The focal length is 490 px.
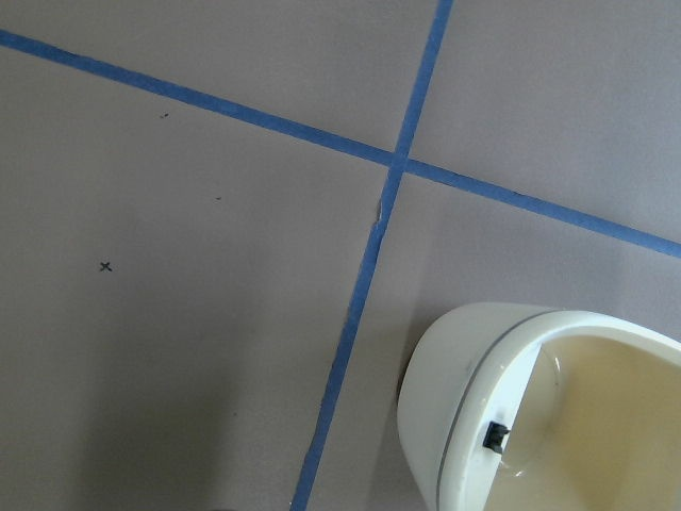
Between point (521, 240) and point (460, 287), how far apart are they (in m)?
0.056

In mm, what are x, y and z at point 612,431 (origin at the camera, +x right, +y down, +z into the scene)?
(167, 110, 302)

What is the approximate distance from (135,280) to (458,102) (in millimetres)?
250

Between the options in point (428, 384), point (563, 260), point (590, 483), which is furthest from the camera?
point (563, 260)

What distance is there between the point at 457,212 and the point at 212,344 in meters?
0.189

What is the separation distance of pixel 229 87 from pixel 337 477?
0.272 meters

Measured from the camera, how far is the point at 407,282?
34.0 centimetres

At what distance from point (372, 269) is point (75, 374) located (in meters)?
0.206

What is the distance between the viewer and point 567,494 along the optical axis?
1.028ft

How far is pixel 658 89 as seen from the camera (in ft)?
1.183

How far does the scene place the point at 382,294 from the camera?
338 millimetres

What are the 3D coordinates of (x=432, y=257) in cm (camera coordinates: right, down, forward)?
(6.3, 0.2, 34.2)

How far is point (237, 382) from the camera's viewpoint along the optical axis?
32.7cm

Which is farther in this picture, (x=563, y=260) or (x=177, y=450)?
(x=563, y=260)

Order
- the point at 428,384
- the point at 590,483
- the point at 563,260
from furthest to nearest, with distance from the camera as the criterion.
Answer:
the point at 563,260, the point at 590,483, the point at 428,384

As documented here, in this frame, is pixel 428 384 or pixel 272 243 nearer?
pixel 428 384

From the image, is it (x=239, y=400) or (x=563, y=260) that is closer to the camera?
(x=239, y=400)

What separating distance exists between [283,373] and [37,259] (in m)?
0.175

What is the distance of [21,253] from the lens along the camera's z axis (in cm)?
31.5

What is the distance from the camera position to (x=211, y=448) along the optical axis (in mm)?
325

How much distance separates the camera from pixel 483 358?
0.219 meters

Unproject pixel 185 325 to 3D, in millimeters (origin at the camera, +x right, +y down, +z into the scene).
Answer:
(-103, 47, 325)

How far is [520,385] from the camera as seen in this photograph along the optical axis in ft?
0.710
